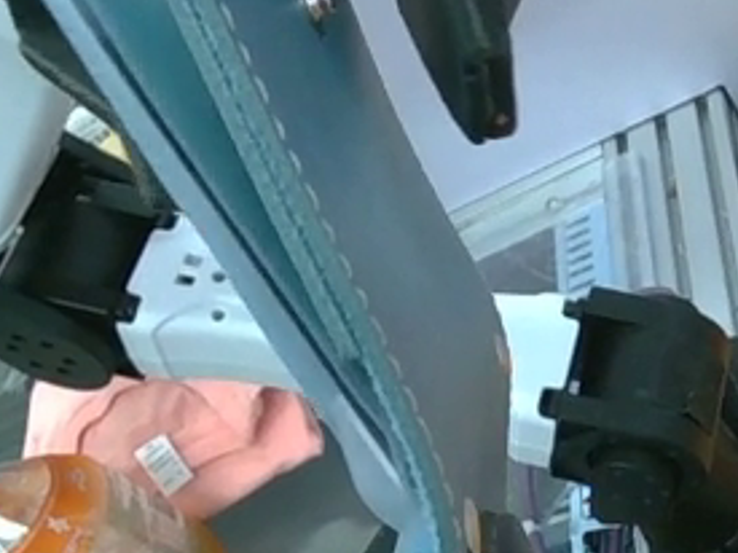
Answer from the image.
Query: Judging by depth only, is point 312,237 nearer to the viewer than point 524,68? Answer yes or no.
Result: Yes.
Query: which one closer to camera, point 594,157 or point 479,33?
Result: Point 479,33.
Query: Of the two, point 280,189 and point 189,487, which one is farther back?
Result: Point 189,487.
